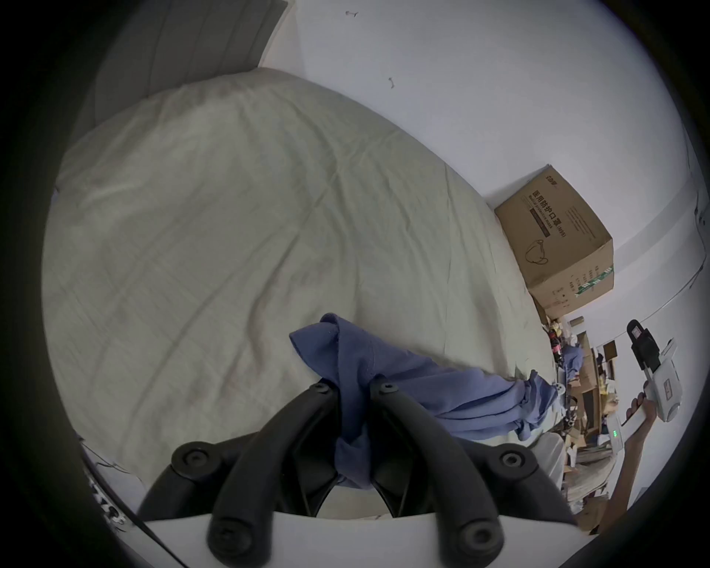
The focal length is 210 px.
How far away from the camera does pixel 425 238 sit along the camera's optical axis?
37.5cm

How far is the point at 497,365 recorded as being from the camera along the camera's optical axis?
0.342 meters

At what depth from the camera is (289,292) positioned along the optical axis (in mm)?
197

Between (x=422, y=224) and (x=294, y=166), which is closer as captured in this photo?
(x=294, y=166)

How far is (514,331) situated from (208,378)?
0.633m

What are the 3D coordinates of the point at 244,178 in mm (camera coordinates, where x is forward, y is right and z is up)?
(227, -145, 139)

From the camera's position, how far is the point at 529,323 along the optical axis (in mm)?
566

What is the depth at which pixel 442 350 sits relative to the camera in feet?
0.896

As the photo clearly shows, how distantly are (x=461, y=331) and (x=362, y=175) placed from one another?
0.332 m

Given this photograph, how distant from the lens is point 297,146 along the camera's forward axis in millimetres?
309

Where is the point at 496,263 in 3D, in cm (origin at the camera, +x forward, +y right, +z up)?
(56.9, 44.6, 6.9)

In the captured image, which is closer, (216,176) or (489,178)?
(216,176)

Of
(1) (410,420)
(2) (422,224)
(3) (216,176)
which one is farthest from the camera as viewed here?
(2) (422,224)

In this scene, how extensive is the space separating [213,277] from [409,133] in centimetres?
105.2

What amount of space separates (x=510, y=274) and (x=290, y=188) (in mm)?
754

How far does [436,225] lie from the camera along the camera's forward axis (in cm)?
43.2

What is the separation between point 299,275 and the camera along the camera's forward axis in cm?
21.1

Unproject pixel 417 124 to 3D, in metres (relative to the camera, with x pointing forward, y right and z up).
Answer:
(0.775, 0.291, 0.755)

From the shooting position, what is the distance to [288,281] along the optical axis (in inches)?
7.94

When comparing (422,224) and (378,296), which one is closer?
(378,296)

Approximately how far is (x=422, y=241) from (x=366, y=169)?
18.4 cm

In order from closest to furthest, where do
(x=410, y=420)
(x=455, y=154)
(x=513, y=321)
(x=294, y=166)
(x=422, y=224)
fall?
(x=410, y=420), (x=294, y=166), (x=422, y=224), (x=513, y=321), (x=455, y=154)

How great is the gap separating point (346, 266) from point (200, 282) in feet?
0.523
